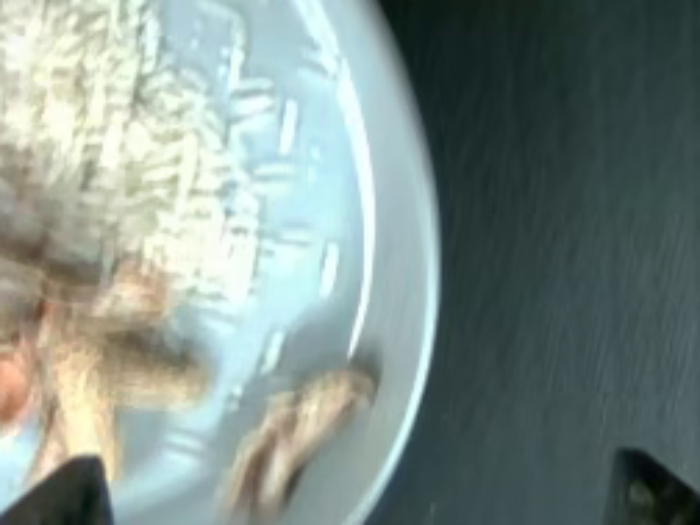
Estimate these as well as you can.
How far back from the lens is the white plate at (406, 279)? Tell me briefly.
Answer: Approximately 5.8 inches.
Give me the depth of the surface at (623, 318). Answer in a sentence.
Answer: The surface at (623, 318) sits about 6.0 inches away.
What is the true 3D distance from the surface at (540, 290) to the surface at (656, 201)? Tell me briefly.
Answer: About 1.0 inches apart.
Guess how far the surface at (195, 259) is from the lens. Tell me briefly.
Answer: 6.2 inches.
